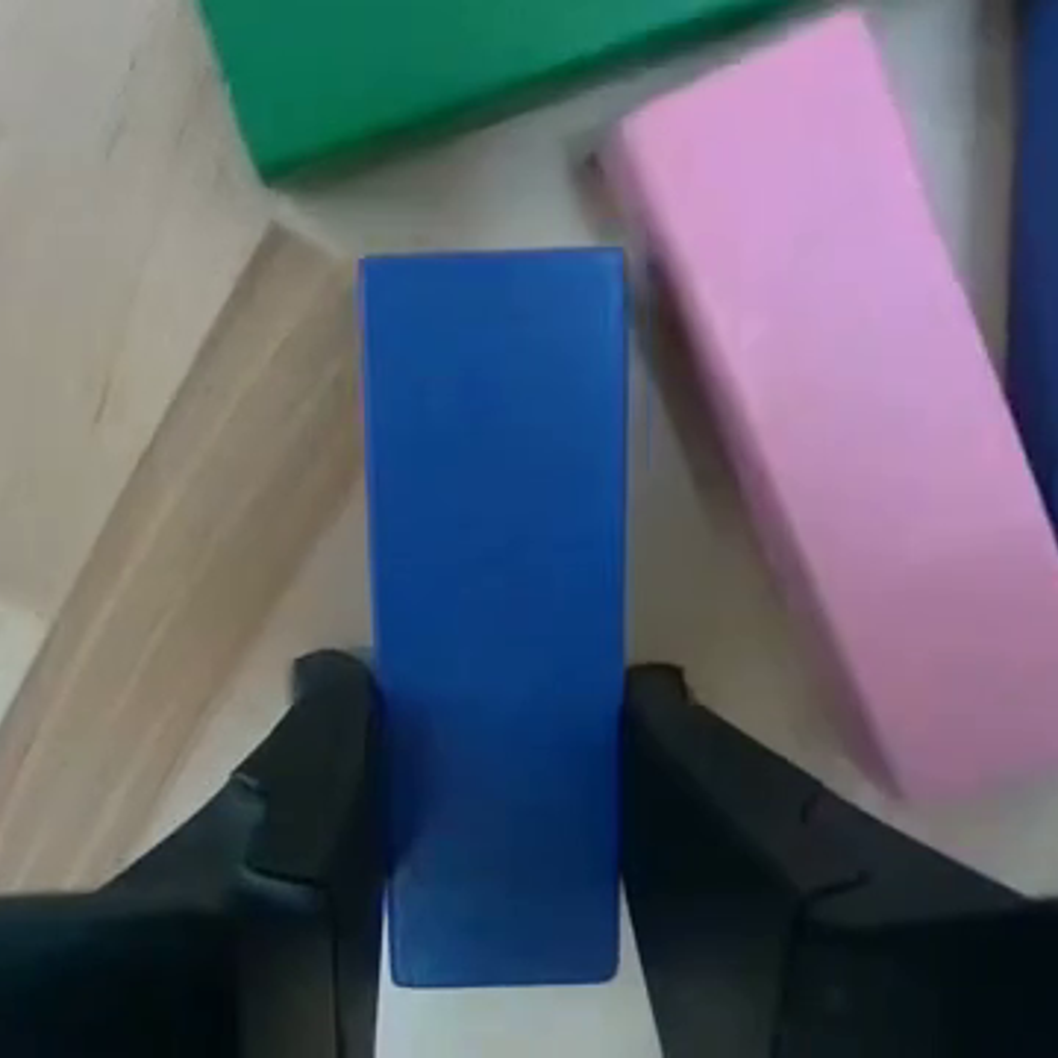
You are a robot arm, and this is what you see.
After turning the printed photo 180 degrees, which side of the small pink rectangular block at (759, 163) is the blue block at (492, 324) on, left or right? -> right
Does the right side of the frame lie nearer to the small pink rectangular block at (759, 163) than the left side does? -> yes
